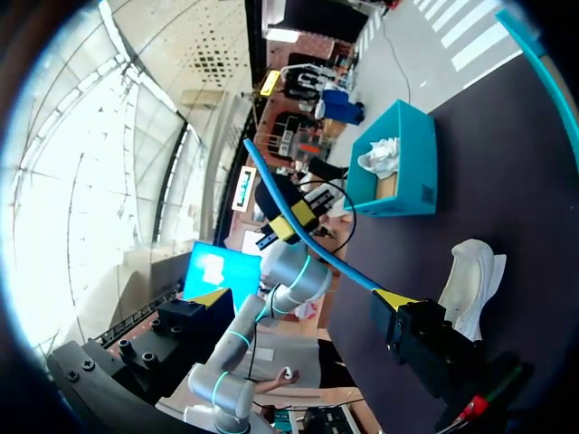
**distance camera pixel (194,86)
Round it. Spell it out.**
Four hundred twenty-eight centimetres

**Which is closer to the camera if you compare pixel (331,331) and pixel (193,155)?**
Pixel (331,331)

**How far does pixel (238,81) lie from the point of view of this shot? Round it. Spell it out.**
Four hundred eighty-nine centimetres

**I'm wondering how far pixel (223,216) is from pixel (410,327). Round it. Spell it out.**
Seven hundred twenty centimetres

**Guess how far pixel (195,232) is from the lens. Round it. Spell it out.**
Six hundred two centimetres

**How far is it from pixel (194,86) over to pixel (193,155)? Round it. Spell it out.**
Two hundred forty-five centimetres

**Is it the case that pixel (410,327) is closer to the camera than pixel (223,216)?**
Yes

